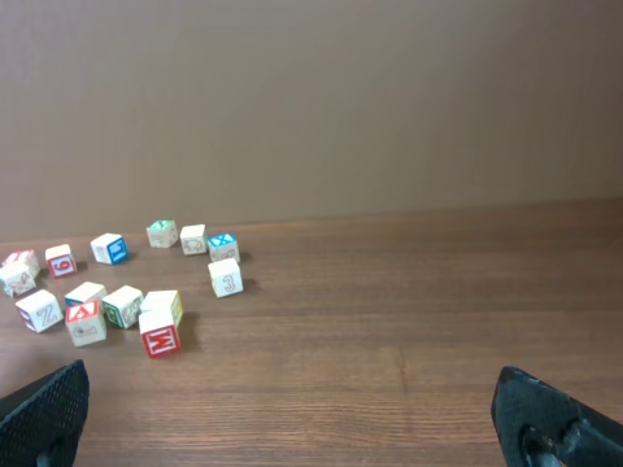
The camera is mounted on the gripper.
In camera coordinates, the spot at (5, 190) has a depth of 61.1 centimeters.
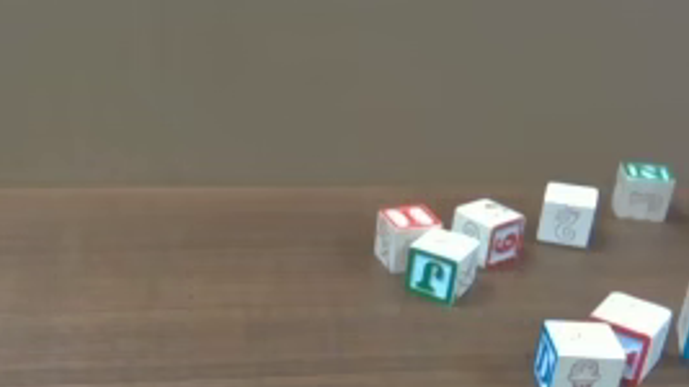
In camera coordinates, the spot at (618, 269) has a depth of 53.5 centimeters.
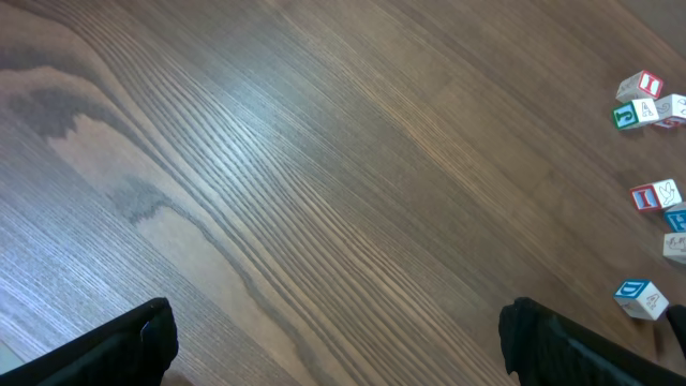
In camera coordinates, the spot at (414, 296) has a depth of 36.5 centimeters.
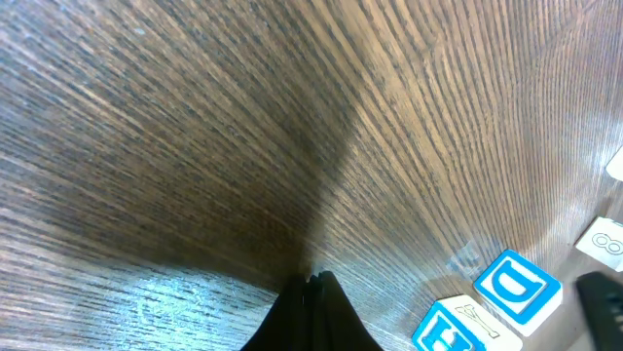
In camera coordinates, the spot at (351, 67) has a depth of 7.0 centimeters.
